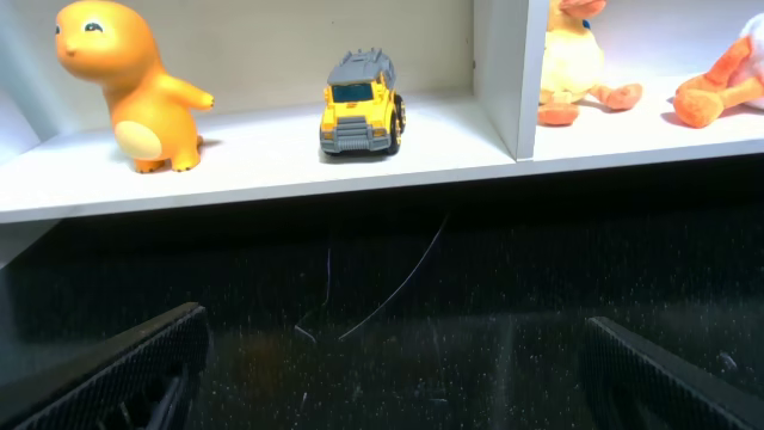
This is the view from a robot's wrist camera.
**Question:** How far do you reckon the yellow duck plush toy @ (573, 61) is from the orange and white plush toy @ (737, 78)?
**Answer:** 11.6 cm

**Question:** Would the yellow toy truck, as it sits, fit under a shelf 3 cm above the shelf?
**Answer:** no

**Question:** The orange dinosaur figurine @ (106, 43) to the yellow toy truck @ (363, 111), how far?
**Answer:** 19.2 cm

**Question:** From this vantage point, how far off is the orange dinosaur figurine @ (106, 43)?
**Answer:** 27.7 cm

